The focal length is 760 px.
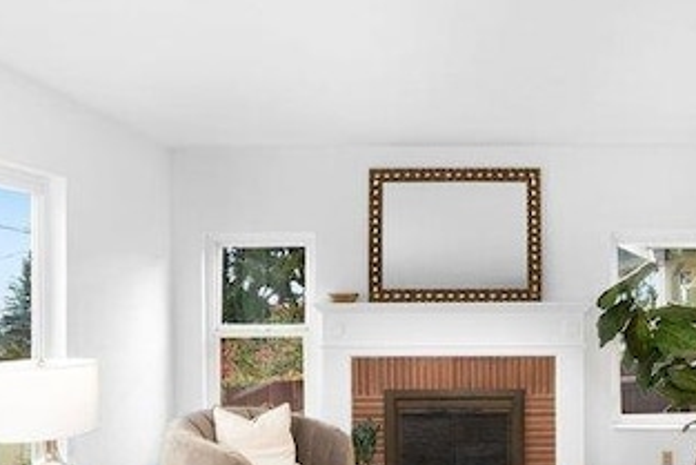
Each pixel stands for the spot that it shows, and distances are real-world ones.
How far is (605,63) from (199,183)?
3191mm

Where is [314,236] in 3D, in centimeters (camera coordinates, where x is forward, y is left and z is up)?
(548, 21, -4)

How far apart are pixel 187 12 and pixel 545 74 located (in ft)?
5.35

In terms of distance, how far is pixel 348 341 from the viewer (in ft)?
17.0

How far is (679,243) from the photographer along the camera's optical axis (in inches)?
204

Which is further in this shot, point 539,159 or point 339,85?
point 539,159

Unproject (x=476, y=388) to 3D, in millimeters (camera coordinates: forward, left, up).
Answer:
(5107, -900, -1080)

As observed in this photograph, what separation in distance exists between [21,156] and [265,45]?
1413 mm

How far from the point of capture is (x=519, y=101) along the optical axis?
4.08 metres

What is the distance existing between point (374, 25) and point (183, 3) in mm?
702

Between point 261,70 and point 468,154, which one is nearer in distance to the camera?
point 261,70

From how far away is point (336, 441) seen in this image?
4424 mm

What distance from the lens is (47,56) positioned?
144 inches

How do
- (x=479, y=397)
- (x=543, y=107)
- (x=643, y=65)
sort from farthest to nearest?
1. (x=479, y=397)
2. (x=543, y=107)
3. (x=643, y=65)

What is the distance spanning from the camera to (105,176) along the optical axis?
475 cm

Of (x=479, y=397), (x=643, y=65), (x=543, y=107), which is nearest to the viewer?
(x=643, y=65)

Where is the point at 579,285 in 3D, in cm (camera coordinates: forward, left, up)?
(518, -165, -38)

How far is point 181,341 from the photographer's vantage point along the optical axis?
18.3 ft

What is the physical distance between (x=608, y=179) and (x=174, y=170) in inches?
122

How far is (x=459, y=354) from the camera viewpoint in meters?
5.11

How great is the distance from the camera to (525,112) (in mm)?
4310

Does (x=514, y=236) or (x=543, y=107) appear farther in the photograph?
(x=514, y=236)

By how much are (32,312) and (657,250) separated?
13.2 ft
